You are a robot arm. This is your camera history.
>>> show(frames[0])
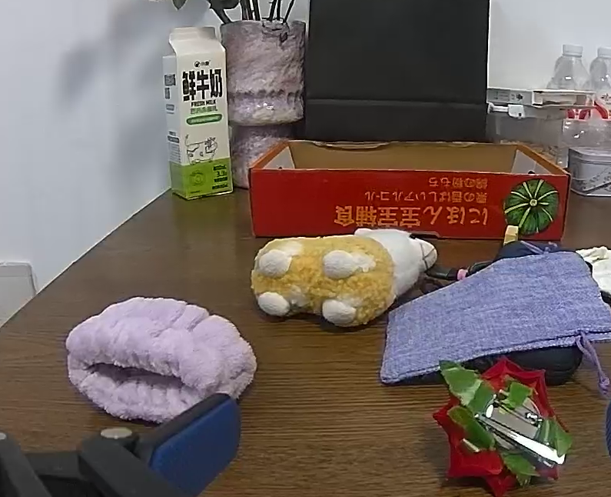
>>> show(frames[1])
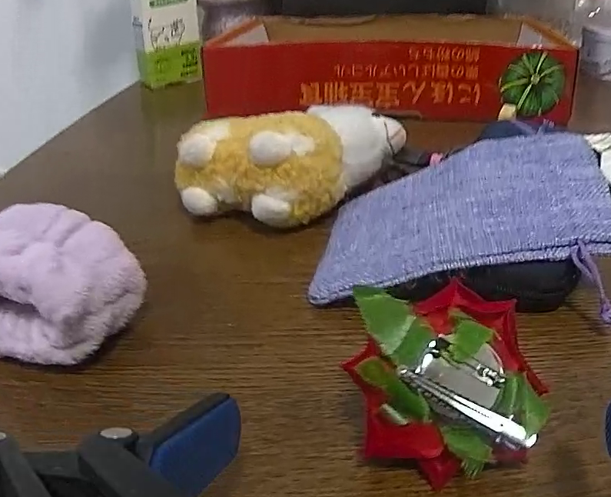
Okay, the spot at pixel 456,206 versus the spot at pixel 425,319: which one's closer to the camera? The spot at pixel 425,319
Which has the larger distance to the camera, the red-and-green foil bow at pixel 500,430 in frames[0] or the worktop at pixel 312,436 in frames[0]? The worktop
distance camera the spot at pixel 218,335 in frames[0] 29.6 cm
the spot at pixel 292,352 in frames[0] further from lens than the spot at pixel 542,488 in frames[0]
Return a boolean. True
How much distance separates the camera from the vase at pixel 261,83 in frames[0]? 77.0 cm
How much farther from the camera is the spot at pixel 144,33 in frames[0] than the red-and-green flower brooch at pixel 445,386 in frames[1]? 73.3 cm
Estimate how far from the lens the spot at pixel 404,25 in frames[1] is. 64.7 cm
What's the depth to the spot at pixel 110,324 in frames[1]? 22.5 cm
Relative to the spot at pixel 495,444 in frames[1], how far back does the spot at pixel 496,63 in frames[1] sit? 29.1 cm
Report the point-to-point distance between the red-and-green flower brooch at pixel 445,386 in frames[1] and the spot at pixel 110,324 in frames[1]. 13.9 cm
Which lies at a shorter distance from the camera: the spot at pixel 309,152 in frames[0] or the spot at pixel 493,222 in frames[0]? The spot at pixel 493,222 in frames[0]
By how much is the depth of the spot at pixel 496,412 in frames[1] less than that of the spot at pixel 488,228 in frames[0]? 40.9 cm
